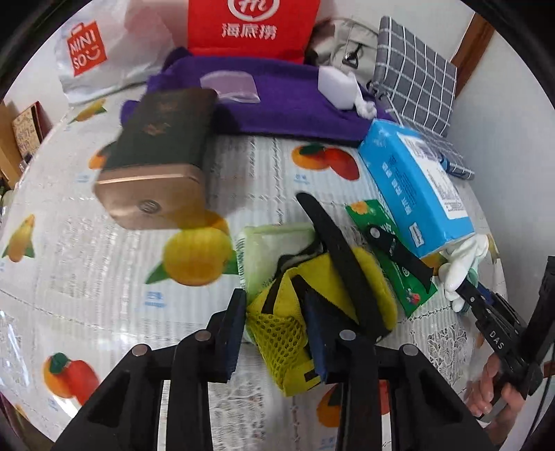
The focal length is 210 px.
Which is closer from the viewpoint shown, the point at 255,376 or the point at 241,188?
the point at 255,376

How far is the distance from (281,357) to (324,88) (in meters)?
0.370

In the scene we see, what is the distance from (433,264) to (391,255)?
0.260 feet

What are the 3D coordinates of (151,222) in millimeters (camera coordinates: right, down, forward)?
(-95, -14, 145)

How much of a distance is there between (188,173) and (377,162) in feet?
0.666

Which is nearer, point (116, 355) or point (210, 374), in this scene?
point (210, 374)

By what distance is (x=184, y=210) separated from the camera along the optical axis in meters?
0.139

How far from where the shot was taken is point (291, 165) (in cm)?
21.3

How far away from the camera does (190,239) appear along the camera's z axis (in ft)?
0.521

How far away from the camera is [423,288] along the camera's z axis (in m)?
0.168

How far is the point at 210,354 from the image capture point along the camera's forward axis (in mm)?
71

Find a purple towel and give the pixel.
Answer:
(277, 103)

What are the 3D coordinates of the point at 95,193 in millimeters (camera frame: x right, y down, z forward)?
(-119, -32, 103)

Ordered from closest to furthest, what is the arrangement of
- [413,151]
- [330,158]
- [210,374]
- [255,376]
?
[210,374] → [255,376] → [413,151] → [330,158]

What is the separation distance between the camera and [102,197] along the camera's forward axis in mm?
108

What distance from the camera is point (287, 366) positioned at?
0.323ft

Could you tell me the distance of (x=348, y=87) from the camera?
24.1 centimetres

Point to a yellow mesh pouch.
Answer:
[277, 329]

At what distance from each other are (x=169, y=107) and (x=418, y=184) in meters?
0.232

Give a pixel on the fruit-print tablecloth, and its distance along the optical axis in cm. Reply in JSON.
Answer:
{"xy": [103, 271], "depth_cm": 13.1}
